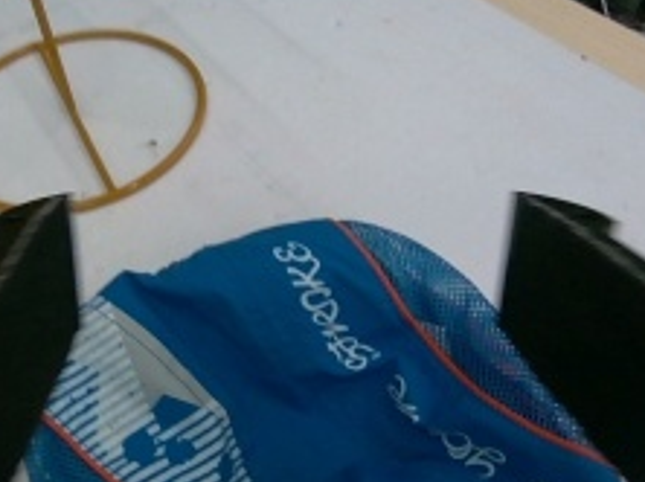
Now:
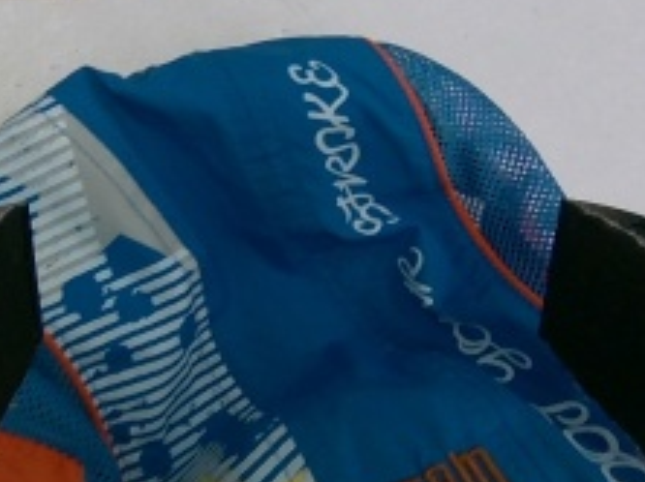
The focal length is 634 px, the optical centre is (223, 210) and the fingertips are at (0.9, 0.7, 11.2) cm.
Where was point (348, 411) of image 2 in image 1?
out of view
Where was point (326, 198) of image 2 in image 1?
[319, 345]
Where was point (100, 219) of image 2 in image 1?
[146, 384]
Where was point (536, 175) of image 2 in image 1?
[474, 298]
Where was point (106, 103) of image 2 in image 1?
[142, 295]
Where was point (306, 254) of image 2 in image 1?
[312, 392]
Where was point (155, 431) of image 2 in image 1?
out of view
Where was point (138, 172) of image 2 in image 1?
[171, 344]
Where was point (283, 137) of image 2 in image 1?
[276, 303]
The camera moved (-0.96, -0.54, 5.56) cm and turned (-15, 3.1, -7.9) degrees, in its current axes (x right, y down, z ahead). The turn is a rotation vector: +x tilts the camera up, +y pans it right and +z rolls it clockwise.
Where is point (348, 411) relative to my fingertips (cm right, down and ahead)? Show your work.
In image 1: out of view, so can't triangulate
Depth ~ 16.0 cm
Right of the camera = (x - centre x) * depth / focal length = (348 - 223) * 16.0 / 634 = 3.2 cm
Down from the camera = (y - centre y) * depth / focal length = (411 - 210) * 16.0 / 634 = 5.1 cm
Offset = (right, down, depth) - fingertips = (3.2, 5.1, 16.0) - (0.9, 0.7, 11.2) = (2.3, 4.4, 4.8) cm
If I closed now, would that point be between the fingertips? no
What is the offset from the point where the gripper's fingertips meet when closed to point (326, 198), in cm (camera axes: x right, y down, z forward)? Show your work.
In image 1: (319, 345)
Lens distortion: small
With the camera's turn undone = (319, 345) rotated by (15, -3.1, 7.9) degrees = (275, 186)
Disparity in x = 275 - 326 = -51 px
Pixels from centre = 275 - 223 = 52 px
Depth = (focal length * move right - pixels from centre * move ahead) / disparity = (634 * (-0.96) - 52 * 5.56) / (-51) = (-608.64 - 289.12) / (-51) = -897.76 / (-51) = 17.6 cm
Right of the camera = (x - centre x) * depth / focal length = (326 - 223) * 17.6 / 634 = 2.9 cm
Down from the camera = (y - centre y) * depth / focal length = (198 - 210) * 17.6 / 634 = -0.3 cm
Offset = (right, down, depth) - fingertips = (2.9, -0.3, 17.6) - (0.9, 0.7, 11.2) = (2.0, -1.0, 6.4) cm
If I closed now, would that point be between the fingertips? no
